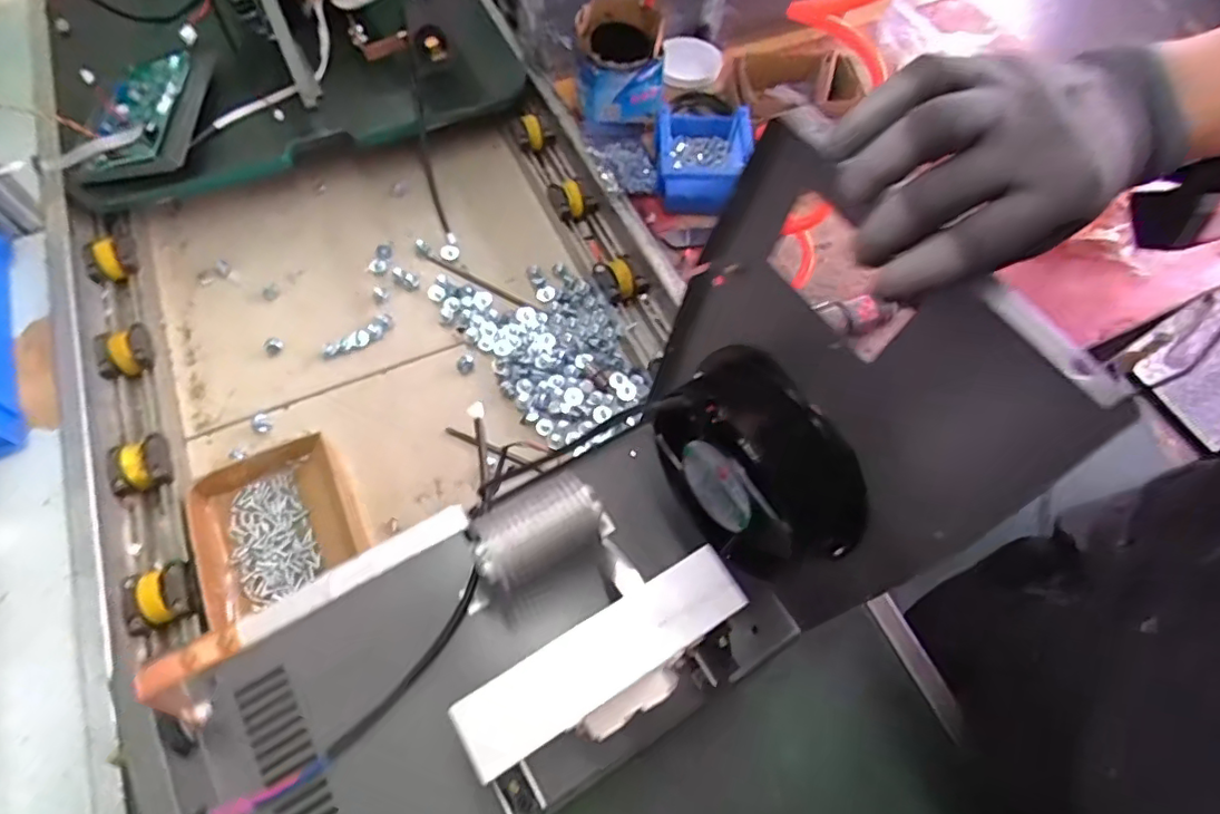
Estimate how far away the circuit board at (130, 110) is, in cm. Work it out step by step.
Edge pixels: (186, 50), (88, 171)
Physical size ≈ 19.2 cm
Size in the image = √((186 - 88)² + (171 - 50)²) = 156 px
Focal length ≈ 630 px
Distance from the camera = focal length · physical size / size in the image = 630 · 19.2 / 156 = 77.5 cm
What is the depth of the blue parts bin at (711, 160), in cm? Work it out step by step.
Edge pixels: (704, 114), (704, 215)
Physical size ≈ 12.6 cm
Size in the image = 215 - 114 = 101 px
Distance from the camera = focal length · physical size / size in the image = 630 · 12.6 / 101 = 78.6 cm
